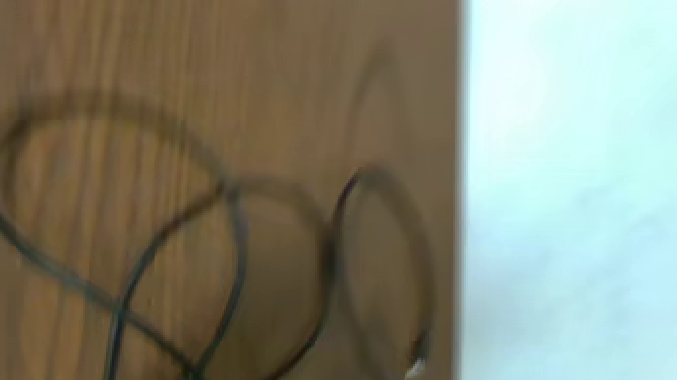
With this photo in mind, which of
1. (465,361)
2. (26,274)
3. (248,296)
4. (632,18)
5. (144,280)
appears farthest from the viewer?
(465,361)

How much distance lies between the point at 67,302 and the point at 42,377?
3.9cm

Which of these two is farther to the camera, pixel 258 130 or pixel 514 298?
pixel 514 298

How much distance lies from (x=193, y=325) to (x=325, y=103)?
0.176 m

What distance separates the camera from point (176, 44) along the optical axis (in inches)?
14.99

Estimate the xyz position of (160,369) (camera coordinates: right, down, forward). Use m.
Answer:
(-0.103, 0.105, 0.373)

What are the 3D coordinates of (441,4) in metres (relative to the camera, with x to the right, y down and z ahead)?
(0.087, -0.154, 0.536)

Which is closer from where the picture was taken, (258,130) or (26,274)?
(26,274)

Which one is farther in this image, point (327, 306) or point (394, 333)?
point (394, 333)

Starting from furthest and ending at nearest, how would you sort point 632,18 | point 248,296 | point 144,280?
point 632,18, point 248,296, point 144,280

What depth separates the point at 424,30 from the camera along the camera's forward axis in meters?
0.522

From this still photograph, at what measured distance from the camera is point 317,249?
1.480 feet

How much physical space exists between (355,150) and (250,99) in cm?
9.4

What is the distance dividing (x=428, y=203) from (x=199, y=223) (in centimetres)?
21.0

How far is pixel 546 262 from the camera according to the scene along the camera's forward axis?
0.490 meters

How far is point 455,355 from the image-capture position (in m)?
0.554

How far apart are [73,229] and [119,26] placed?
11.2 centimetres

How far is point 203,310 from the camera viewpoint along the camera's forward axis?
39.2 cm

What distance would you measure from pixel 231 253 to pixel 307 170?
0.082 metres

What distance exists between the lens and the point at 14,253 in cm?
32.2

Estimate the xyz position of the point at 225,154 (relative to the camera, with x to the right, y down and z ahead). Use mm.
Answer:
(-69, -21, 402)

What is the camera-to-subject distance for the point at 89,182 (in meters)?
0.348

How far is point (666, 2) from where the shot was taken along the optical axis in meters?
0.426
